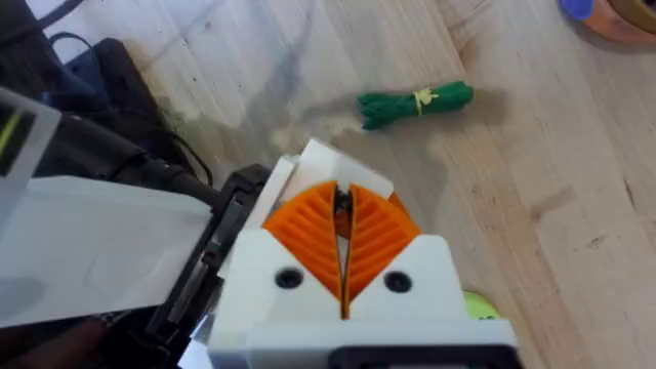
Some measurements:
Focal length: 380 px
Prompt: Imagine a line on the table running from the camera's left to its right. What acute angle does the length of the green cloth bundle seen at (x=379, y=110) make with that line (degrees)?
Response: 11 deg.

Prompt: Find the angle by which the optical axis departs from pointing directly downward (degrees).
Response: 14 deg.

